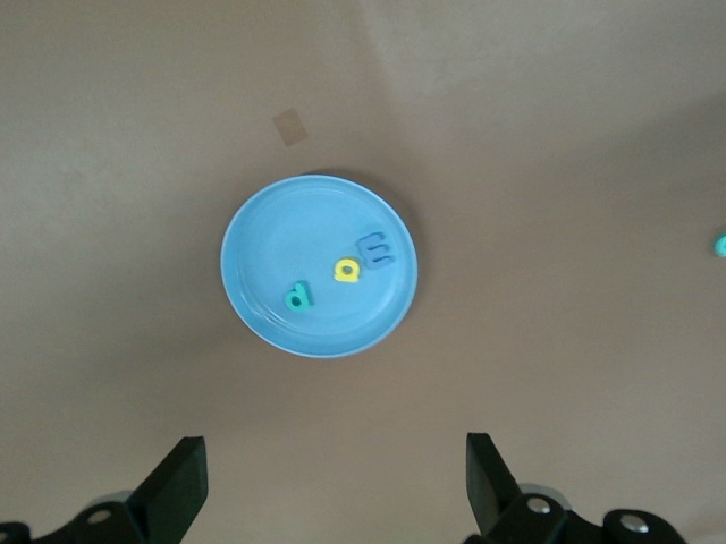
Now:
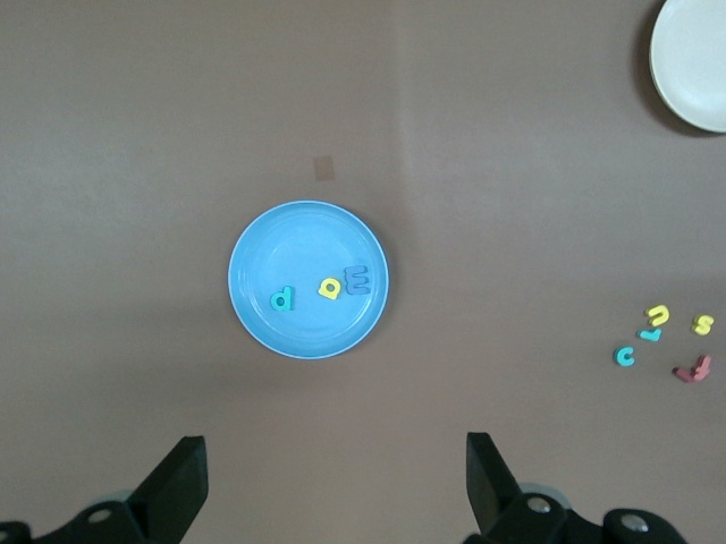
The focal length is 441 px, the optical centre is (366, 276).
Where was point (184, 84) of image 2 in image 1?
[77, 75]
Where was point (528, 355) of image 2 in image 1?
[602, 276]
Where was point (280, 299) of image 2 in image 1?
[295, 299]
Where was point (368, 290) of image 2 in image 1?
[391, 259]
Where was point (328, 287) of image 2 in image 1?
[344, 270]
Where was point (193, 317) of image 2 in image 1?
[209, 342]
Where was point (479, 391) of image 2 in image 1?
[550, 330]
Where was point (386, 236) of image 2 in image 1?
[394, 188]
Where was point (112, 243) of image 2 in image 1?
[89, 291]
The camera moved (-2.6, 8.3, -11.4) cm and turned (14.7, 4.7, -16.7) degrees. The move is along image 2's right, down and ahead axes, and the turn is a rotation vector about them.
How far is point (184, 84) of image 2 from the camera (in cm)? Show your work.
Same point in image 1: (77, 75)
Lens distortion: small
Without the rotation = (77, 75) rotated by (-14.7, -4.7, 16.7) degrees = (108, 119)
Disparity in x = 108 - 184 = -76 px
Pixels from centre = 108 - 366 = -258 px
Depth = (focal length × move right - pixels from centre × move ahead) / disparity = (441 × (-2.6) - (-258) × (-11.4)) / (-76) = (-1146.6 - 2941.2) / (-76) = -4087.8 / (-76) = 53.8 cm
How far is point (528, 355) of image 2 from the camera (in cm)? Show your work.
Same point in image 1: (602, 276)
Lens distortion: small
Without the rotation = (602, 276) rotated by (-14.7, -4.7, 16.7) degrees = (542, 453)
Disparity in y = 453 - 355 = 98 px
Pixels from centre = 453 - 276 = 177 px
Depth = (focal length × move down - pixels from centre × move ahead) / disparity = (441 × 8.3 - 177 × (-11.4)) / 98 = (3660.3 - (-2017.8)) / 98 = 5678.1 / 98 = 57.9 cm
